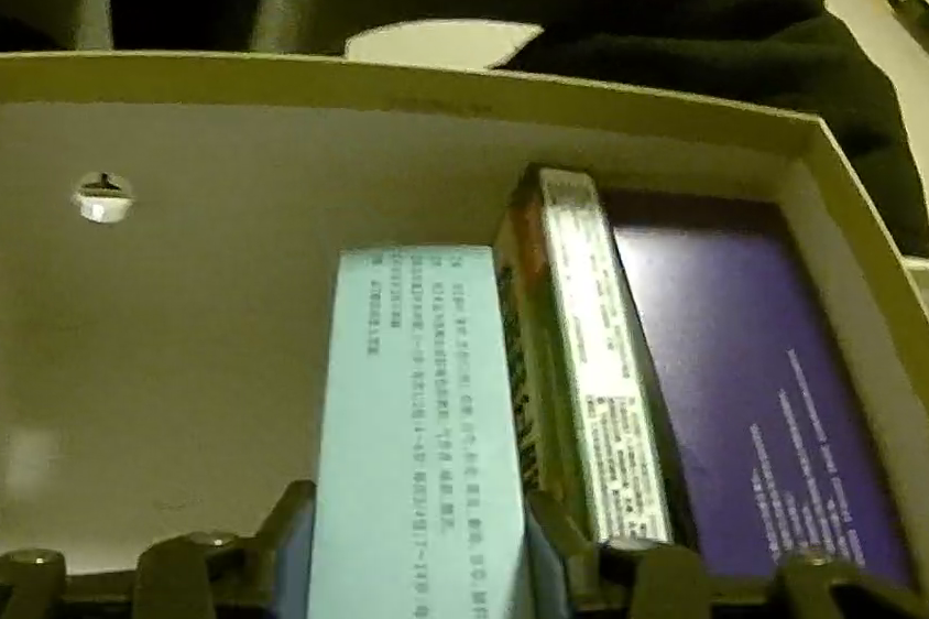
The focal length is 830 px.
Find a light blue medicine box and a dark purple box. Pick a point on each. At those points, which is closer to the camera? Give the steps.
Light blue medicine box: at (418, 470), depth ≈ 13.8 cm
Dark purple box: at (760, 415), depth ≈ 20.2 cm
Comparison: 13.8 < 20.2
Closer: light blue medicine box
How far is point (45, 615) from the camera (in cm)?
7.7
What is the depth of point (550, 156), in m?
0.243
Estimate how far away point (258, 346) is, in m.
0.278
